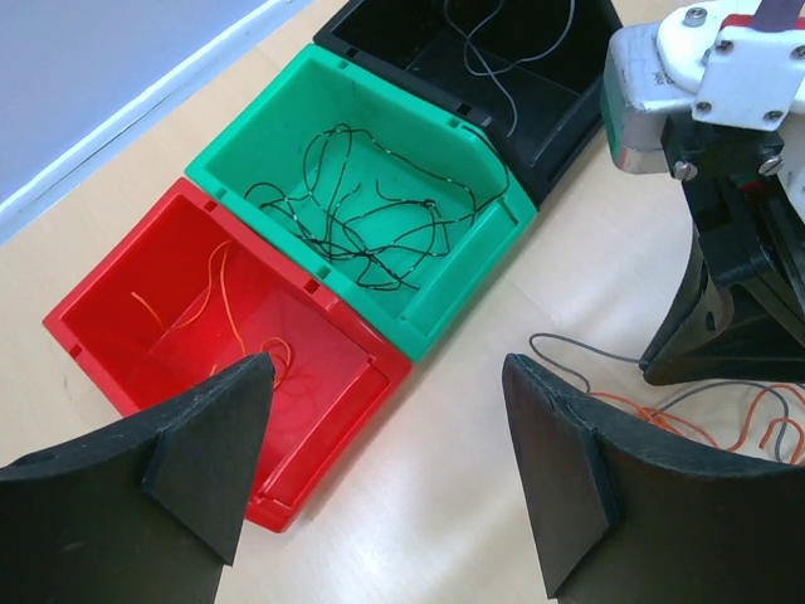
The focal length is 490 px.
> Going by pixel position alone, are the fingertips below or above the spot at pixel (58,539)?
Above.
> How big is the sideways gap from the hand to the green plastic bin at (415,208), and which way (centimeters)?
1.3 right
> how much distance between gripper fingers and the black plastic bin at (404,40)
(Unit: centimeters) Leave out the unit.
31.6
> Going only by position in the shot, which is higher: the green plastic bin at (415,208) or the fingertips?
The green plastic bin at (415,208).
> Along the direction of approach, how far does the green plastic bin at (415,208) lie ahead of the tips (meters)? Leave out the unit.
0.193
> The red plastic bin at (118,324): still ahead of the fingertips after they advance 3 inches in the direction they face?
Yes.
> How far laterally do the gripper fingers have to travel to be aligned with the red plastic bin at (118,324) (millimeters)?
175 left
